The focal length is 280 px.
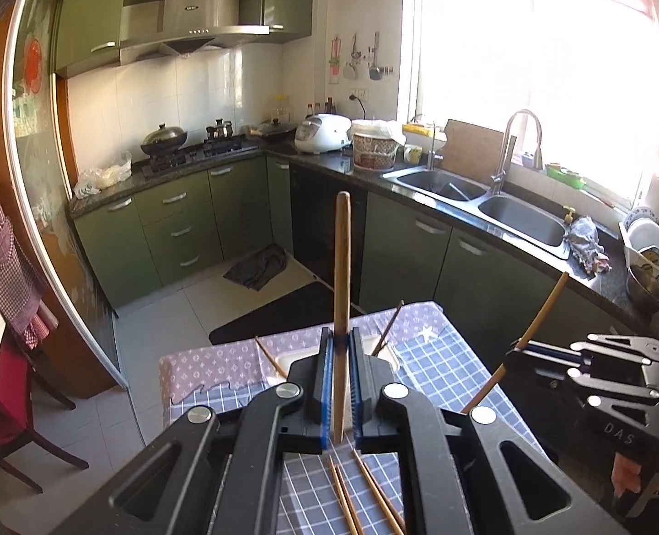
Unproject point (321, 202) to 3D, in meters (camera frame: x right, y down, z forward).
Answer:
(-0.041, -0.336, 1.422)

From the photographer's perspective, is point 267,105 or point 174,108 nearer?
point 174,108

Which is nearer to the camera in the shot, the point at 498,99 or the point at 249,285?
the point at 498,99

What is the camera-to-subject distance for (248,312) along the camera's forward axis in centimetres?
161.7

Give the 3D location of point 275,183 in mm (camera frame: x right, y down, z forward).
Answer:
(-353, -542, 1740)

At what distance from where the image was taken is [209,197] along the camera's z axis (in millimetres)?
1587

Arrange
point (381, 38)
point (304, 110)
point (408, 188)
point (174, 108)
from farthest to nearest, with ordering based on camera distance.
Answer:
point (304, 110)
point (174, 108)
point (381, 38)
point (408, 188)

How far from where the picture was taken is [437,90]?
132.1 cm

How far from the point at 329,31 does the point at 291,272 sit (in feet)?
5.884

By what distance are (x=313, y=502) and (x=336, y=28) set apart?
7.580ft

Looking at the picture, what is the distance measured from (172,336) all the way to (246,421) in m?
1.670

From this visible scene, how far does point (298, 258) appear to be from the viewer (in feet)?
6.201

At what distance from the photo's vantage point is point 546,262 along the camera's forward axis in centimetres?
63.7

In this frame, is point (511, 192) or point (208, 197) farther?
point (208, 197)

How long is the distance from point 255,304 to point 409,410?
1.681 meters

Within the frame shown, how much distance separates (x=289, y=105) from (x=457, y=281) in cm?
191.1

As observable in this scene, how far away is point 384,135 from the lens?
3.690ft

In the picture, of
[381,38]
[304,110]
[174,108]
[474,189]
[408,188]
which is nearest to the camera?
[408,188]

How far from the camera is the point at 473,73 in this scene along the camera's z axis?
1100 mm

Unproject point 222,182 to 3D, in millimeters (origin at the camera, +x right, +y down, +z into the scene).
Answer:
(-662, -523, 1595)

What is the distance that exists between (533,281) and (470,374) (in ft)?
1.456

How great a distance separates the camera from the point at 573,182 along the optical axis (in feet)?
2.802

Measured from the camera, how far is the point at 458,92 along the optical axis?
122.1cm
